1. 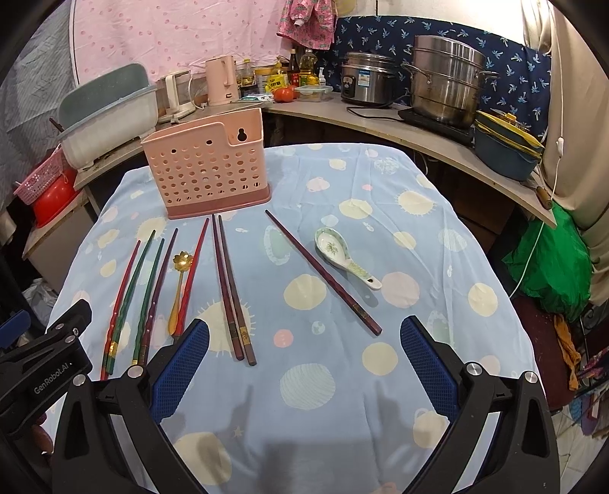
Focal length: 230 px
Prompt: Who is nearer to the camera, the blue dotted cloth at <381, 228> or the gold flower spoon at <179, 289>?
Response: The gold flower spoon.

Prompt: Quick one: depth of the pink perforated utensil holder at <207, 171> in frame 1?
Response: 313 mm.

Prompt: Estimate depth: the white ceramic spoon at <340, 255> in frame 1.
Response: 288 mm.

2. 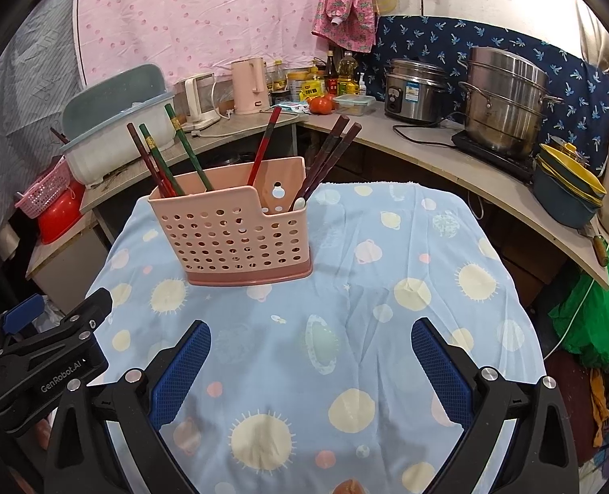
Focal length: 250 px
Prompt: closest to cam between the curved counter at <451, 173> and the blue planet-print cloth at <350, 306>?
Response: The blue planet-print cloth.

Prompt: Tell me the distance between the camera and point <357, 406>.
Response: 206 mm.

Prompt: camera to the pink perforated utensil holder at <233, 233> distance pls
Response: 278 mm.

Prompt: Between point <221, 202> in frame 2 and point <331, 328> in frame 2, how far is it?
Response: 187 mm.

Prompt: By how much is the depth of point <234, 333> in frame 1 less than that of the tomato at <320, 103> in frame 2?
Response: 664 mm.

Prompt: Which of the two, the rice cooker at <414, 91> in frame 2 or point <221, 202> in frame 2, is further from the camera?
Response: The rice cooker at <414, 91> in frame 2.

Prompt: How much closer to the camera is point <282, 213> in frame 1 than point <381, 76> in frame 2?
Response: 721 mm.

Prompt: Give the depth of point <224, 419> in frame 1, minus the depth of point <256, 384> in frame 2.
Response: -73 mm.

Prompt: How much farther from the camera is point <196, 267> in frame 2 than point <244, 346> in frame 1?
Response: 112 mm.

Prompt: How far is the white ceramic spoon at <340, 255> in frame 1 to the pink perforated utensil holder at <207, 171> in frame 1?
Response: 227 mm.

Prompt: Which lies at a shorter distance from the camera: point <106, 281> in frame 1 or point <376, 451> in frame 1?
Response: Point <376, 451> in frame 1.

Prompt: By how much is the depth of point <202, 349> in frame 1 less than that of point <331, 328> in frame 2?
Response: 177 mm.

